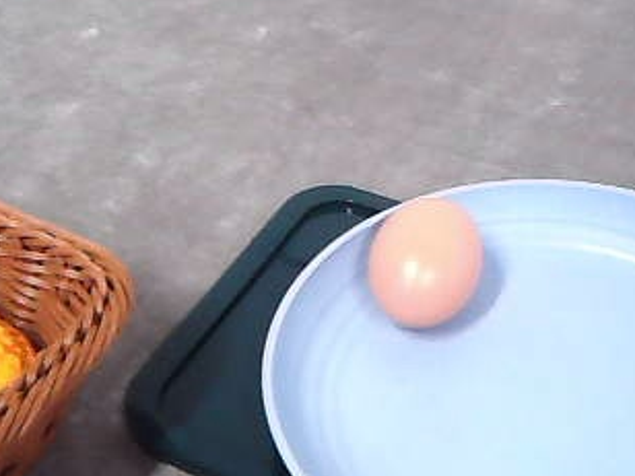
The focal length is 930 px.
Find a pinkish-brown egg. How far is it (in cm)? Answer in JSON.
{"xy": [427, 250], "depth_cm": 34.6}
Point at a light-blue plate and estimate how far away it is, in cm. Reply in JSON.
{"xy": [629, 433], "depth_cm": 32.7}
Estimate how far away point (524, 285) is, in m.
0.380
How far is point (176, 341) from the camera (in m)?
0.367
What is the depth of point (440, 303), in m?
0.346
